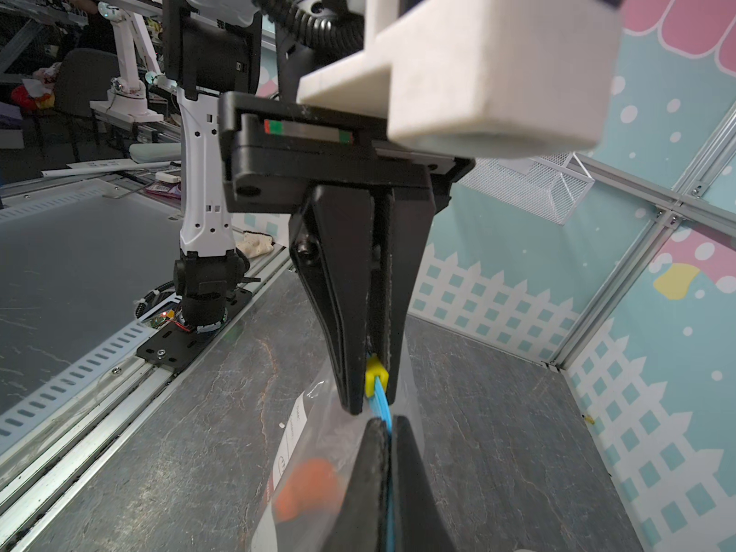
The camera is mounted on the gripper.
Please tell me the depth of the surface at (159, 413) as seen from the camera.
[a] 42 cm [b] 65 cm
[a] 42 cm
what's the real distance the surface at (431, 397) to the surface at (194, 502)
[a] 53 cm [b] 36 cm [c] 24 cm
[b] 36 cm
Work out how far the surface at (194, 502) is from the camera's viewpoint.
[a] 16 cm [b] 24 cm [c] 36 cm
[c] 36 cm
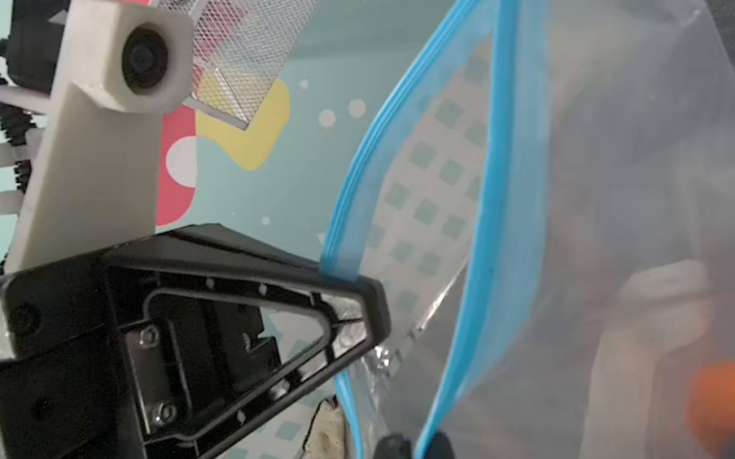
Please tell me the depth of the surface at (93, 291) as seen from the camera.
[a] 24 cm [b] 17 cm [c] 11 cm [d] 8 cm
[b] 17 cm
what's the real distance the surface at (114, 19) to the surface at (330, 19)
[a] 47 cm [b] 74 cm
[a] 47 cm
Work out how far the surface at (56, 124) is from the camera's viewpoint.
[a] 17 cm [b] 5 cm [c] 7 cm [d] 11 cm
[a] 17 cm
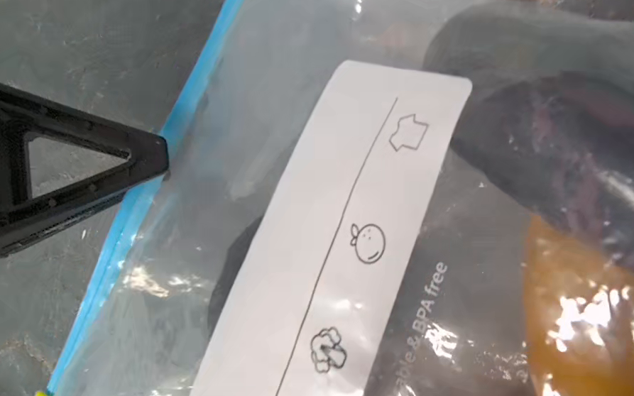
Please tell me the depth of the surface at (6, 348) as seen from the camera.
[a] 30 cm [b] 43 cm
[b] 43 cm
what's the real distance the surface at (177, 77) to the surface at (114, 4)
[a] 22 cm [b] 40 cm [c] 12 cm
[c] 12 cm
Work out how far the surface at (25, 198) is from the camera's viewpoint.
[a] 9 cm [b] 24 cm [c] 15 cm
[b] 24 cm
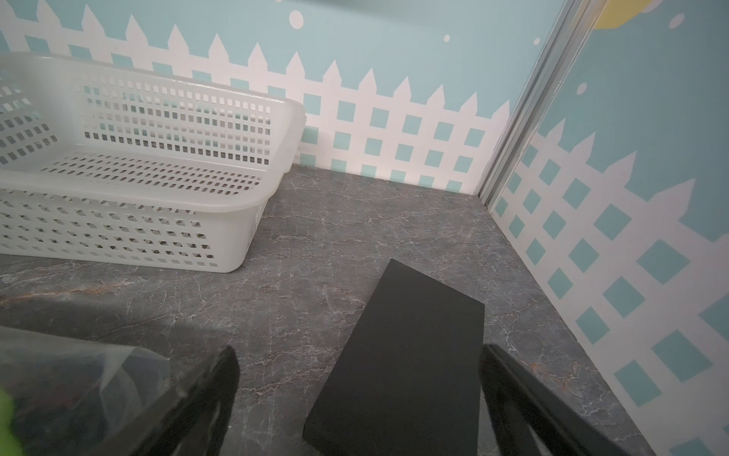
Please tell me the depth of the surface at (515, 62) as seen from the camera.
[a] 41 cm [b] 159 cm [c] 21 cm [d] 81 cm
[a] 41 cm
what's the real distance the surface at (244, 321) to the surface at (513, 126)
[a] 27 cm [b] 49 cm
[b] 49 cm
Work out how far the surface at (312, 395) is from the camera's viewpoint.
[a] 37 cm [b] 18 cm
[b] 18 cm
